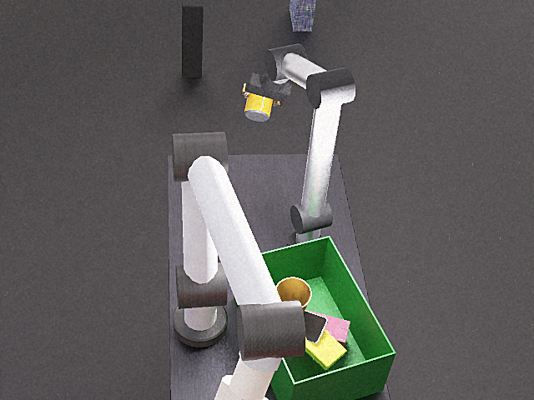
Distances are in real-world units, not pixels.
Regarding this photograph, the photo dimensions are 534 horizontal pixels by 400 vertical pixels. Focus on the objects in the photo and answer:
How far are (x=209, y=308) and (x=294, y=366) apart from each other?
0.864ft

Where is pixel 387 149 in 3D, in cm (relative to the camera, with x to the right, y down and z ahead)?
(53.3, -22.3, 366.9)

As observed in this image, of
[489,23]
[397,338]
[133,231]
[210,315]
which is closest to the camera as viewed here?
[210,315]

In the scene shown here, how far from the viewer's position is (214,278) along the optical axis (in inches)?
78.37

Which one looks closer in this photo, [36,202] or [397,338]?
[397,338]

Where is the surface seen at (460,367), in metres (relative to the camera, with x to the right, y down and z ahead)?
(0.683, 0.592, 2.920)

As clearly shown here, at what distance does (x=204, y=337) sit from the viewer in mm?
2091

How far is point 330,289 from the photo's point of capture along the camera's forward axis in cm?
224.4

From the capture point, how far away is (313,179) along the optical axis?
211.4cm

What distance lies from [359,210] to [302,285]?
1.41 metres

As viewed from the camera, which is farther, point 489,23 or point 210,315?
point 489,23

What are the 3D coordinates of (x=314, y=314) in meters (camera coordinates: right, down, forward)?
(0.118, 0.283, 2.047)

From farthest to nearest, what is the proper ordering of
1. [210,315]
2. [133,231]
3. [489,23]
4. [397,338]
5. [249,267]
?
[489,23], [133,231], [397,338], [210,315], [249,267]

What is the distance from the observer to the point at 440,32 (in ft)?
14.17

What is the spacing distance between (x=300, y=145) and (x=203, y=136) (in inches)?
72.29

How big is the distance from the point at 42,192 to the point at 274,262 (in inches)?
59.40

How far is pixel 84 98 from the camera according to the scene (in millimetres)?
3749

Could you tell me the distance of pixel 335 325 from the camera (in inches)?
82.10

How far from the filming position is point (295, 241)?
233.3 centimetres

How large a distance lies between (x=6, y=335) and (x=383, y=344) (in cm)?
147.8

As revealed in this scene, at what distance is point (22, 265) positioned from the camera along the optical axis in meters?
3.08

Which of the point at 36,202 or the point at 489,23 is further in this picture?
the point at 489,23

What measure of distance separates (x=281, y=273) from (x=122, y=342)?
0.92 m
